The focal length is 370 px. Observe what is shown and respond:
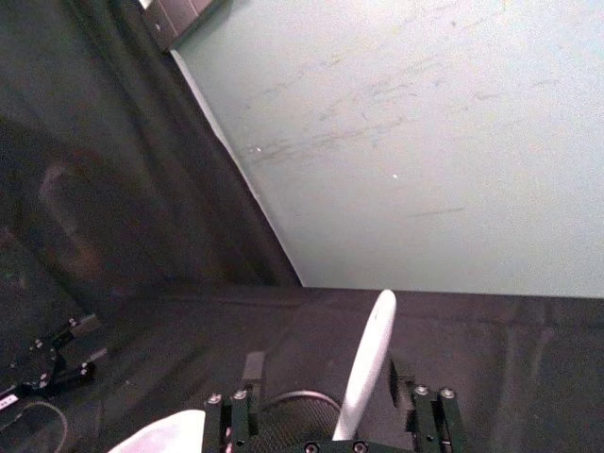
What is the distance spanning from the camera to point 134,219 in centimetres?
92.1

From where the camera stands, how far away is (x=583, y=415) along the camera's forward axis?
249mm

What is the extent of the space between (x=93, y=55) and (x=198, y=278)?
0.59 m

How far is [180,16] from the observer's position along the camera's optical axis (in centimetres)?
78.1

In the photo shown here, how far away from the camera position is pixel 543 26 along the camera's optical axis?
48.8cm

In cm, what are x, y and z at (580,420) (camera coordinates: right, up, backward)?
(18.7, -13.0, -24.7)

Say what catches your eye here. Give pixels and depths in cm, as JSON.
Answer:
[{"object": "spoon", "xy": [367, 366], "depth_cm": 15.8}]

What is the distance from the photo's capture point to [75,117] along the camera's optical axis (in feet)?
2.72

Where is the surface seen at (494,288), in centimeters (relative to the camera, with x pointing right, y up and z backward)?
(38.7, -12.3, -74.4)

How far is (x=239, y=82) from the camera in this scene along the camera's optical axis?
839 mm

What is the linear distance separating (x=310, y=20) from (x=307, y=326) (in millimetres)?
532

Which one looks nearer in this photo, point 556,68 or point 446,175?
point 556,68

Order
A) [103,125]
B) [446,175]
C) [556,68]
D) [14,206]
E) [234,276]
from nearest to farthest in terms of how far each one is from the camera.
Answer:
[556,68] < [446,175] < [14,206] < [103,125] < [234,276]

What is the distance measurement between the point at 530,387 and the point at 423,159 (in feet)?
1.56

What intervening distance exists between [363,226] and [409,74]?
13.77 inches

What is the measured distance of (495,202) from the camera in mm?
649

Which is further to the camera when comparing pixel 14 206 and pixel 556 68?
pixel 14 206

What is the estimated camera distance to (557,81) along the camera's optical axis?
1.674 ft
